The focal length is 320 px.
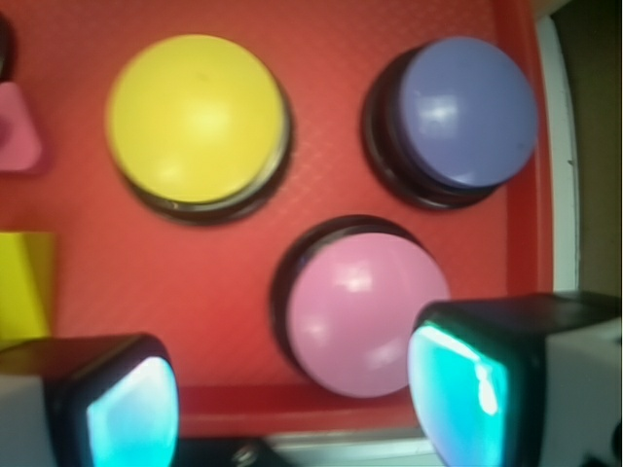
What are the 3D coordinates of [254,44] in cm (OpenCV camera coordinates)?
(-2.1, -10.0, 16.2)

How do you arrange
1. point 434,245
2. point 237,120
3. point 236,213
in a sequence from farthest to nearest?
point 434,245, point 236,213, point 237,120

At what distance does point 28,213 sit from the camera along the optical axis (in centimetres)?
15.1

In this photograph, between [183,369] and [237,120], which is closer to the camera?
[237,120]

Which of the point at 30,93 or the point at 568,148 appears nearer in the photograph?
the point at 30,93

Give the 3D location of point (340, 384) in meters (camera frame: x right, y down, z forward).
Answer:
(0.019, 0.061, 0.133)

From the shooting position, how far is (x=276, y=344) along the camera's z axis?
0.164 m

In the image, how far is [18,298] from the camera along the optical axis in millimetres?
137

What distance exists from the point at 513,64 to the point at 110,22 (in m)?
0.202

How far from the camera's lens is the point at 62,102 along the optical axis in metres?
0.153

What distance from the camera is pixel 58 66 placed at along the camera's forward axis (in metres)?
0.153

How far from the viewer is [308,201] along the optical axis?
0.164 meters

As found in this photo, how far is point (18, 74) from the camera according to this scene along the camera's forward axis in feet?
0.492

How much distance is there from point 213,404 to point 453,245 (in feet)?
0.484

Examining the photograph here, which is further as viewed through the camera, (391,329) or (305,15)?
(305,15)

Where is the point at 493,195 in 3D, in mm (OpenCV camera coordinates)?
(109, -24, 173)

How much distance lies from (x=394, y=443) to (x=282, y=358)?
0.075 m

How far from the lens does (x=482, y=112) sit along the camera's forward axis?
138 mm

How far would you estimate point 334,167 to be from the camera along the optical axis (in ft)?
0.543

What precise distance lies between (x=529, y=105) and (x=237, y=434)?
0.208 metres

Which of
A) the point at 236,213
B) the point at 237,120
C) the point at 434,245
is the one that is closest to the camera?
the point at 237,120

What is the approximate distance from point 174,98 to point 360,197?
0.098 m

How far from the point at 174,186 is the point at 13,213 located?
0.097 meters
